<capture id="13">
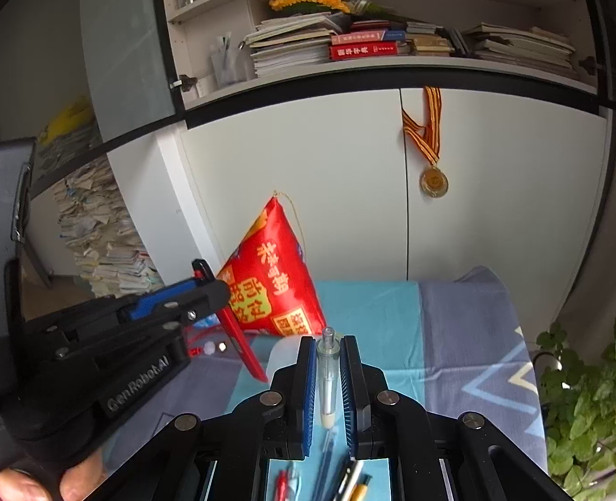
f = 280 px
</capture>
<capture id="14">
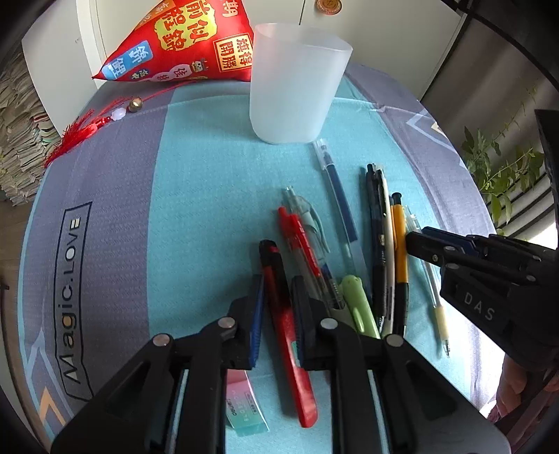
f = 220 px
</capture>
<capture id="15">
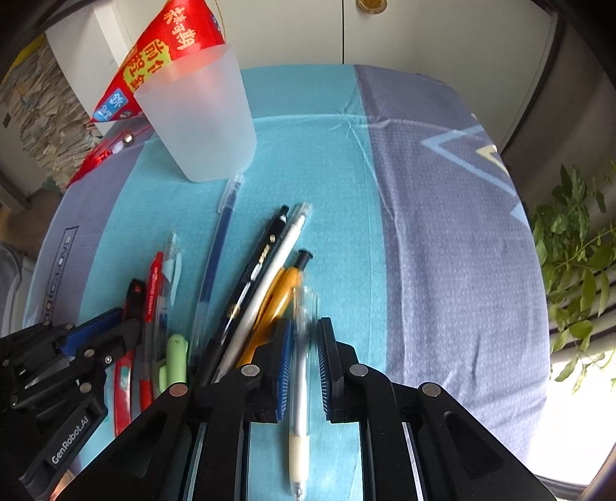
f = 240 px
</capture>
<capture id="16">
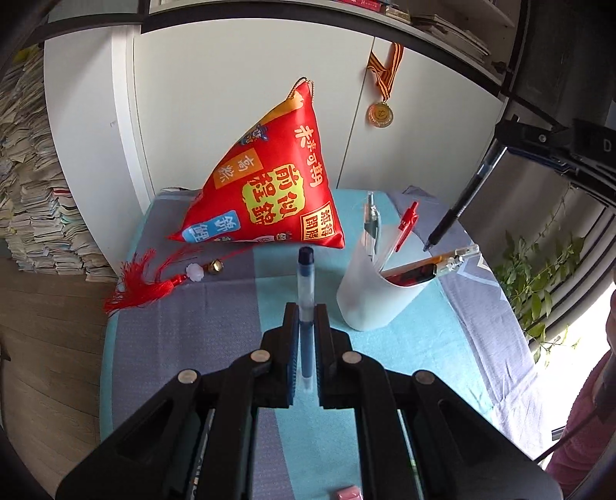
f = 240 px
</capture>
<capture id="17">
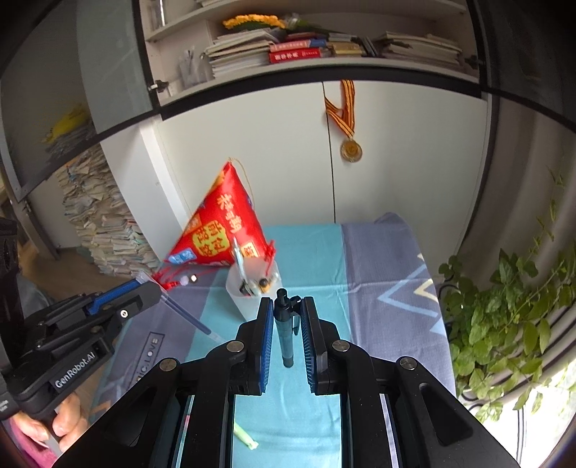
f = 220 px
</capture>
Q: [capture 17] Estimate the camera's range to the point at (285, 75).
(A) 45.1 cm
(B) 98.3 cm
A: (A)
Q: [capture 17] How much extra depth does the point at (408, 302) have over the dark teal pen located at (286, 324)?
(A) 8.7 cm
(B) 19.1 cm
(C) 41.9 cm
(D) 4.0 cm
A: (B)
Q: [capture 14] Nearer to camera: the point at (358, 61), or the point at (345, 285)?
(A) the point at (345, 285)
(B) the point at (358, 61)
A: (A)
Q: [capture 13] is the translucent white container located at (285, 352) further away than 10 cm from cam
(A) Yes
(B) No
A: (A)
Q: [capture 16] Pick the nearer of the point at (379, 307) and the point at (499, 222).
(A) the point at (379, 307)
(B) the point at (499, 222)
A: (A)
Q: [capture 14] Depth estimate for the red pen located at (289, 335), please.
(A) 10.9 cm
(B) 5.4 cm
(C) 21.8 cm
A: (A)
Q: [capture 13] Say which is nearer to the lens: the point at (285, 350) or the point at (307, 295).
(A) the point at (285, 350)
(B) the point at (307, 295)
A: (A)
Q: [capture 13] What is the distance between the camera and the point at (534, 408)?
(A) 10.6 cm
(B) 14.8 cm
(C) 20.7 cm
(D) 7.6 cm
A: (C)
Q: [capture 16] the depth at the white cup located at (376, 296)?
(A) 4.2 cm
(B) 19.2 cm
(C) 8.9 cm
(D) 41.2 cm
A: (B)
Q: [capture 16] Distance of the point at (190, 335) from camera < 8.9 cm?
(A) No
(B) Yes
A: (A)
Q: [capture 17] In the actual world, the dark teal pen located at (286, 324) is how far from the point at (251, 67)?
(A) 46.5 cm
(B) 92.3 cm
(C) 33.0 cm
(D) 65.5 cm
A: (D)
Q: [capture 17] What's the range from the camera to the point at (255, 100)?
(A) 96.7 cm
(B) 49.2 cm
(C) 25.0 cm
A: (B)
